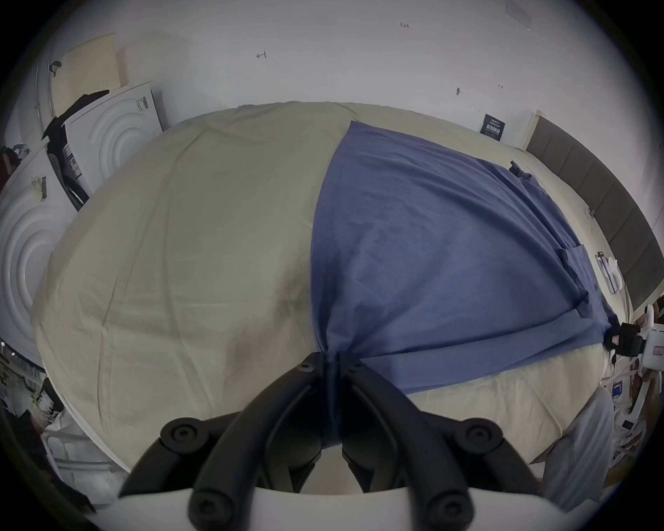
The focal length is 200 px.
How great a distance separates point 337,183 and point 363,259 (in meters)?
0.121

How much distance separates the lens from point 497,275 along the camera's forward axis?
16.8 centimetres

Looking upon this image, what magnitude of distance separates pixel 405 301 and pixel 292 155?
278mm

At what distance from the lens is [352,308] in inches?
5.52

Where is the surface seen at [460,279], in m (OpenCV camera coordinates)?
(0.122, 0.013, 0.164)

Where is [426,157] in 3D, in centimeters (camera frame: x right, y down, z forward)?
(16.8, -19.3, 29.6)

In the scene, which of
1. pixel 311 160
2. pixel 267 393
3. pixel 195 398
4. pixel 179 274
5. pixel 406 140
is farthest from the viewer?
pixel 406 140

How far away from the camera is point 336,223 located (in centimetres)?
19.5

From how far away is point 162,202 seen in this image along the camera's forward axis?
0.740 feet

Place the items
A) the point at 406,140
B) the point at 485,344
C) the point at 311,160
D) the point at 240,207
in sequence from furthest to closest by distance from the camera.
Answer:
the point at 406,140
the point at 311,160
the point at 240,207
the point at 485,344

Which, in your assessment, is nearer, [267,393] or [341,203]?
[267,393]

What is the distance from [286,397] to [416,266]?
148 mm

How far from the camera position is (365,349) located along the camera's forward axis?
12.9 cm

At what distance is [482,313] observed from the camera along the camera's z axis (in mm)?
146

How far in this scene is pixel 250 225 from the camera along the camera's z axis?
195mm

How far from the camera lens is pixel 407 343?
13.3 centimetres

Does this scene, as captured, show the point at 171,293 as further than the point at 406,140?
No

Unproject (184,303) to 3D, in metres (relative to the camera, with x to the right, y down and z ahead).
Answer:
(-0.128, 0.033, 0.142)

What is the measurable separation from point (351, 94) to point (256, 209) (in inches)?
36.27

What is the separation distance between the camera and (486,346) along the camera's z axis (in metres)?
0.128

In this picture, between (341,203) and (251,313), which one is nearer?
(251,313)

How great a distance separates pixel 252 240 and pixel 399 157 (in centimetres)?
26.1
